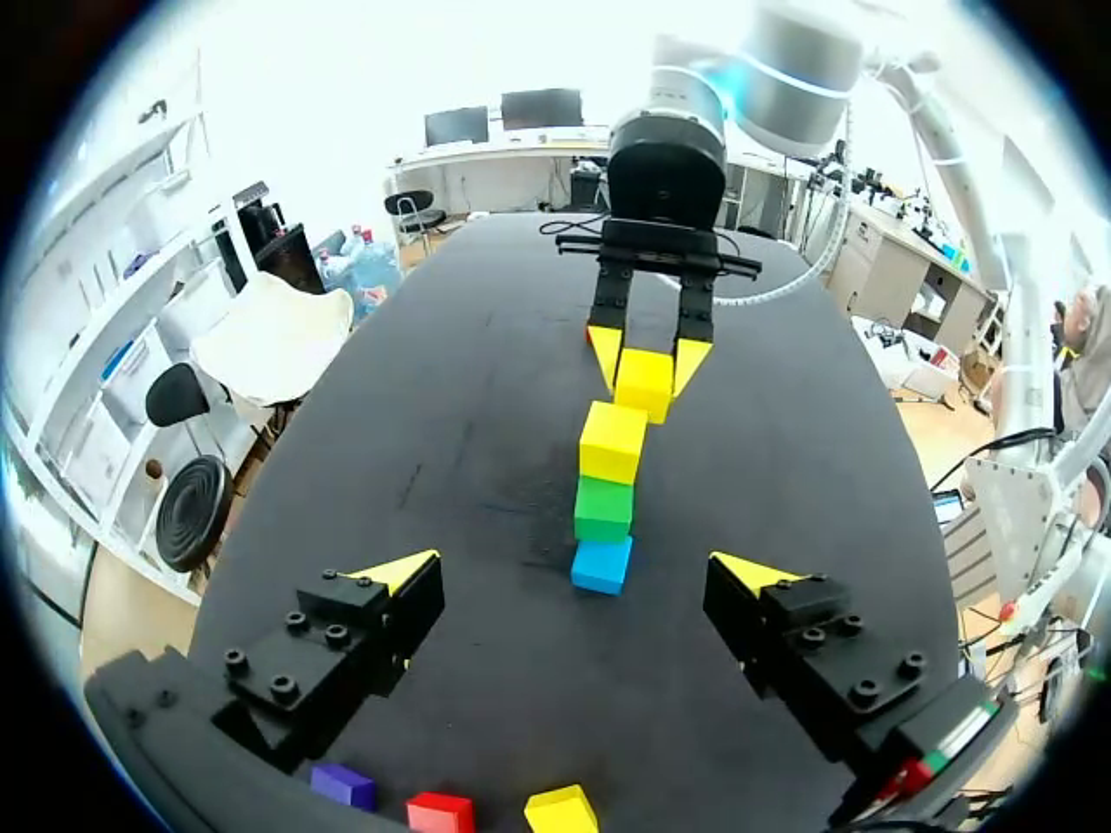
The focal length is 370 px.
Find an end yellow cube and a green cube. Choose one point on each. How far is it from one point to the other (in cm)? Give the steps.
End yellow cube: at (611, 441), depth ~ 18.2 cm
Green cube: at (603, 504), depth ~ 19.0 cm
Offset across the image ~ 3.4 cm
Depth offset = 19.0 - 18.2 = 0.8 cm
Total distance = sqrt(offset across the image**2 + depth offset**2) = sqrt(3.4**2 + 0.8**2) = 3.5 cm
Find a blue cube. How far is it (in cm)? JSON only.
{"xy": [599, 564], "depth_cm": 19.6}
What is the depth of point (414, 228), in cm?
185.0
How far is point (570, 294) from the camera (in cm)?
44.1
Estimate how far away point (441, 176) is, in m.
2.66
